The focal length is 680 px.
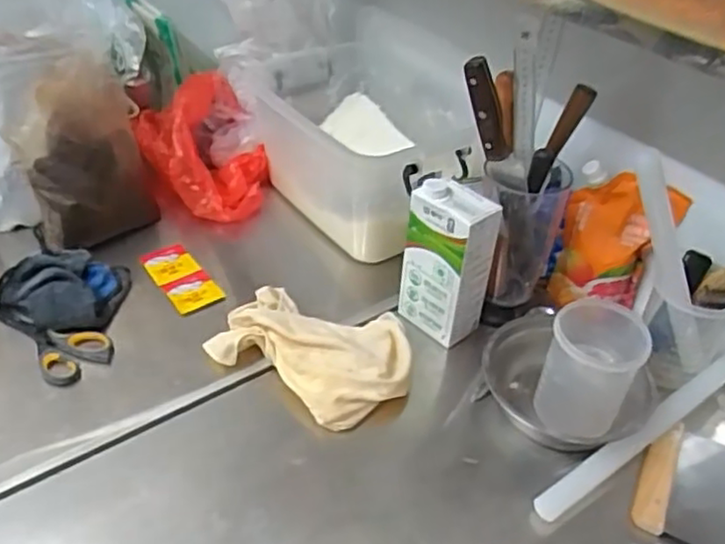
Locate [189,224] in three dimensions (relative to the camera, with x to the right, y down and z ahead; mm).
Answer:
(-277, -76, 1089)

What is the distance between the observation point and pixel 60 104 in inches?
37.50

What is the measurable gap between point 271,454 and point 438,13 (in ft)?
2.103

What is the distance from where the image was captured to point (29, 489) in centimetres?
69.9

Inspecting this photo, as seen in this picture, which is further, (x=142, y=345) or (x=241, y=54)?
(x=241, y=54)

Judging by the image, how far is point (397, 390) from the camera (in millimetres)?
785

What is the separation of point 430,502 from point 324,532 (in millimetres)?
115

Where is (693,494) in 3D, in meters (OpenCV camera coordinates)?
(0.444, 0.298, 0.913)

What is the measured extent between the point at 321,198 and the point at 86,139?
1.147 ft

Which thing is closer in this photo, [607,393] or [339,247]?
[607,393]

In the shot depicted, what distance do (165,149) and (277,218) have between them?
21.8 cm

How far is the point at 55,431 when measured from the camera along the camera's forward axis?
2.479 feet

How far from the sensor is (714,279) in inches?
29.33

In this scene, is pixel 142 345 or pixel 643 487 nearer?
pixel 643 487

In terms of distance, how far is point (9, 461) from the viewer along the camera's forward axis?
721mm

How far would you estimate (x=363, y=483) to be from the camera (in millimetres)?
722

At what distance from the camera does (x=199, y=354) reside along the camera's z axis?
848mm

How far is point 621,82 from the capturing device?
885 millimetres

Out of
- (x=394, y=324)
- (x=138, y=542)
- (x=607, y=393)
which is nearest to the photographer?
(x=138, y=542)

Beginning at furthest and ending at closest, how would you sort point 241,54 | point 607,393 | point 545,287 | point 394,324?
point 241,54, point 545,287, point 394,324, point 607,393

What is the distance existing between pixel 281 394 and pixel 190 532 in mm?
197

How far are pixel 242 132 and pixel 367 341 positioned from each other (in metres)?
0.500

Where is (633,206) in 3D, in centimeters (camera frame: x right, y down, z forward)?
(32.7, -7.9, 82.5)
